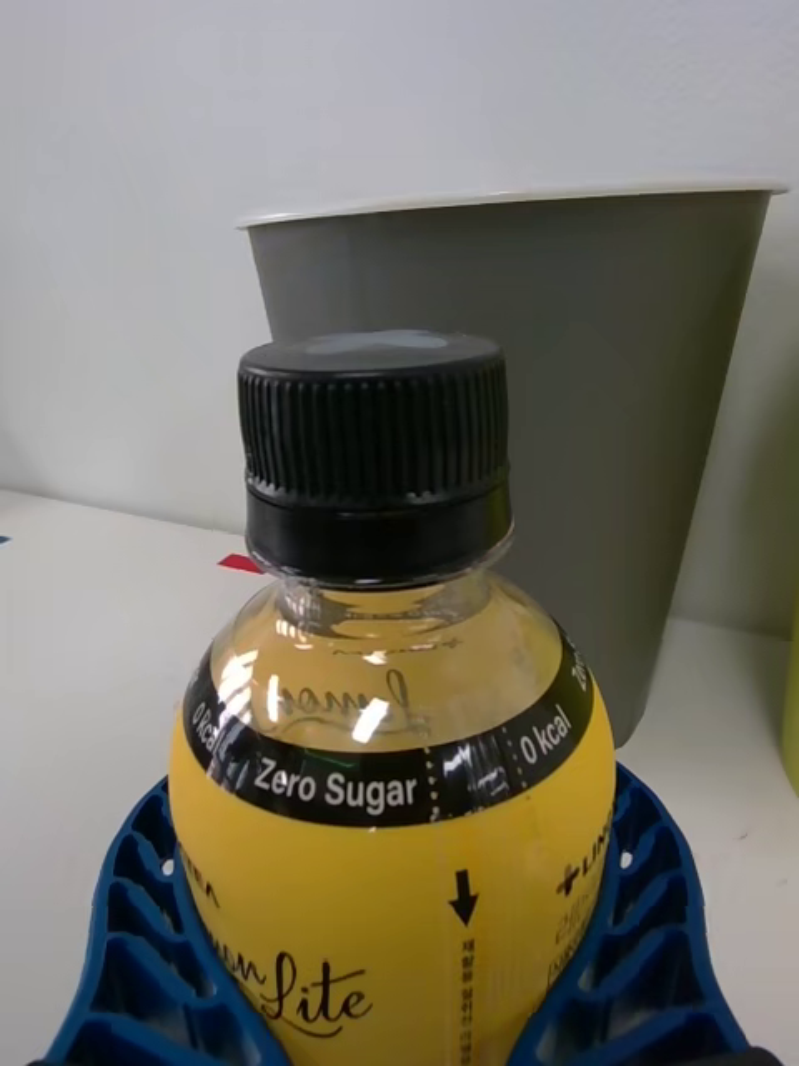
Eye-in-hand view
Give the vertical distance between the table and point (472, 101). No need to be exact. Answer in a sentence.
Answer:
Its height is 28 centimetres.
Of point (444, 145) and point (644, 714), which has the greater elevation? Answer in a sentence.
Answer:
It's point (444, 145).
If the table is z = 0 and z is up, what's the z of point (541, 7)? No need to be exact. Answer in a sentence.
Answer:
It's 31 centimetres up.
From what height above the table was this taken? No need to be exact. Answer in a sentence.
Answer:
It's 22 centimetres up.
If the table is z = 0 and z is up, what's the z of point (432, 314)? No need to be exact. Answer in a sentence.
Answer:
It's 20 centimetres up.
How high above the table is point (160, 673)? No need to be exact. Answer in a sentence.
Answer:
Its height is 0 centimetres.
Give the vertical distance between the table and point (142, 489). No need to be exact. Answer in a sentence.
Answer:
Its height is 3 centimetres.
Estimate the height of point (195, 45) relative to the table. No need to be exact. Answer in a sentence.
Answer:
Its height is 33 centimetres.
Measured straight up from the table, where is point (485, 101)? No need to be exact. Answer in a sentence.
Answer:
Its height is 28 centimetres.
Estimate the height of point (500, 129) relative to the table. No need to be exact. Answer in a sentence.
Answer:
Its height is 27 centimetres.
